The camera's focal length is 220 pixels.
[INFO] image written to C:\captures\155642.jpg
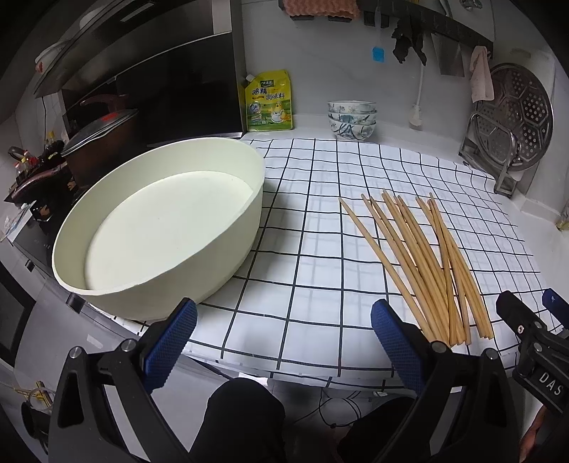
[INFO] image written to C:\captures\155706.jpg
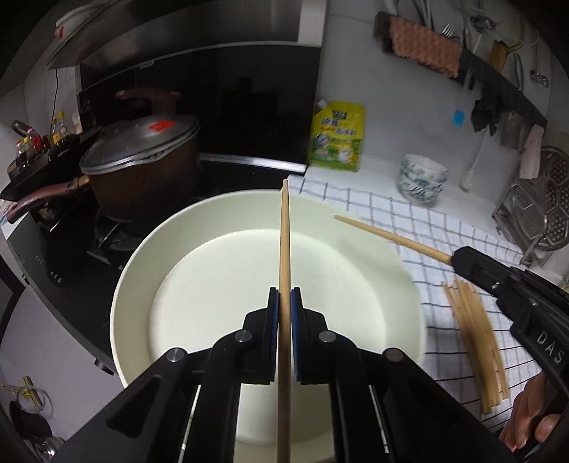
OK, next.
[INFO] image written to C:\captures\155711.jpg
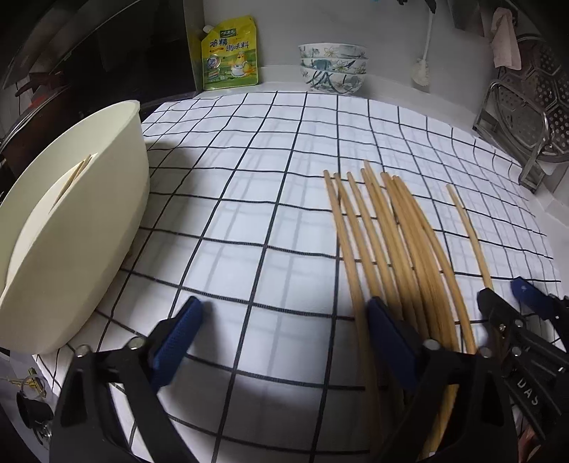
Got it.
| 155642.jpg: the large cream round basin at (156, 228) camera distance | 24 cm |
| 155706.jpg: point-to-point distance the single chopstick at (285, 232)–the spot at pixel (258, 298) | 10 cm |
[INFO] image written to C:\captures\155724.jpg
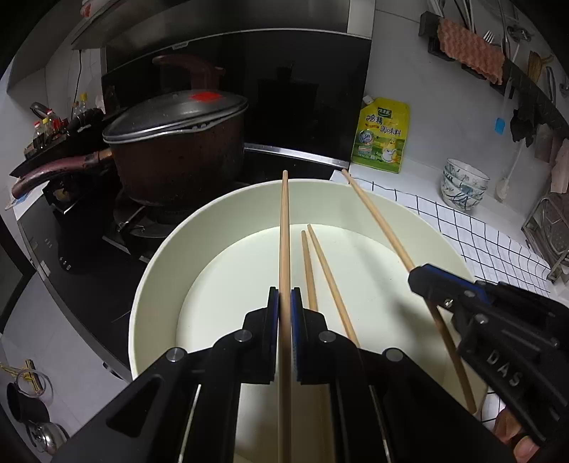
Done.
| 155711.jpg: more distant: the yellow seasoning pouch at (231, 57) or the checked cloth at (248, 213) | the yellow seasoning pouch |
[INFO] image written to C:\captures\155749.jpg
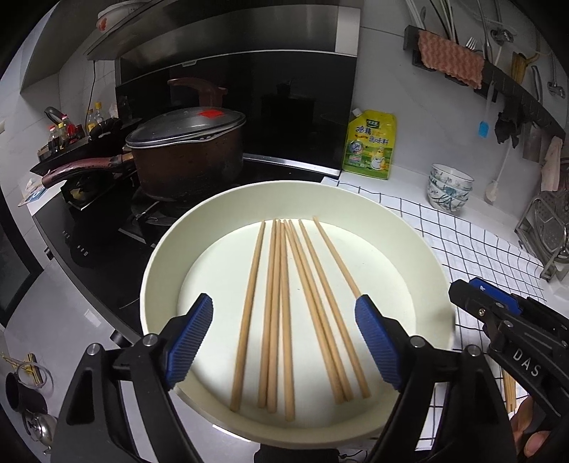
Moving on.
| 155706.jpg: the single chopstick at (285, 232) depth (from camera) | 16 cm |
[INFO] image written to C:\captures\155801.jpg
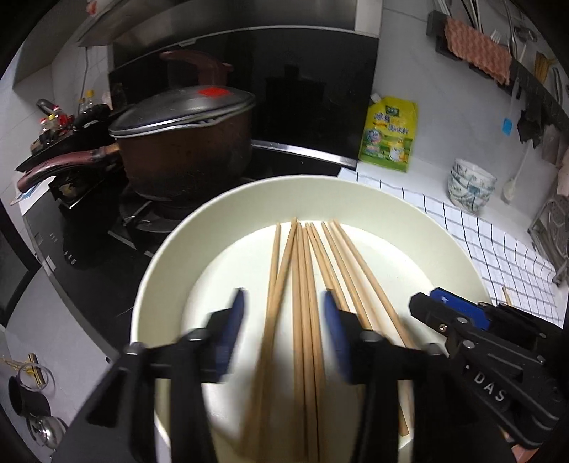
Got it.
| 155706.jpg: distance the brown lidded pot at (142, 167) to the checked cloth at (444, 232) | 54 cm |
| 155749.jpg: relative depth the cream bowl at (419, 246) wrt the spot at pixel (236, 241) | -6 cm |
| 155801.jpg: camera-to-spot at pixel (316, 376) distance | 14 cm |
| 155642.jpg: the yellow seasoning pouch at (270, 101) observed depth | 50 cm |
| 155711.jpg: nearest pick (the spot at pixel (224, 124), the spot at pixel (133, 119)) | the spot at pixel (133, 119) |
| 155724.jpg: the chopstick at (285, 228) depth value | 16 cm |
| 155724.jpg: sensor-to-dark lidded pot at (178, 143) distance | 18 cm |
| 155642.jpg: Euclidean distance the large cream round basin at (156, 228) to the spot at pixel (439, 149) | 73 cm |
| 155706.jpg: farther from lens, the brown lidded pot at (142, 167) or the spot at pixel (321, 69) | the spot at pixel (321, 69) |
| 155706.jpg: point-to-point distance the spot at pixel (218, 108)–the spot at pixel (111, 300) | 45 cm |
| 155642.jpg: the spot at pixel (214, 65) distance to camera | 39 cm |
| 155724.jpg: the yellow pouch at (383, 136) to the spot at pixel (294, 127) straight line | 21 cm |
